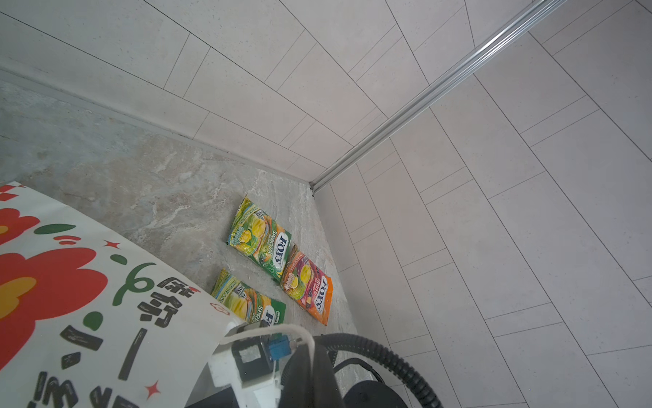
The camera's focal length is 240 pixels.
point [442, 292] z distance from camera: 0.661 m
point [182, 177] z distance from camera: 0.489 m
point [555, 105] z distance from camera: 0.599 m
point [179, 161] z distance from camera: 0.501 m
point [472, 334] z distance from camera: 0.612 m
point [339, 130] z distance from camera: 0.761 m
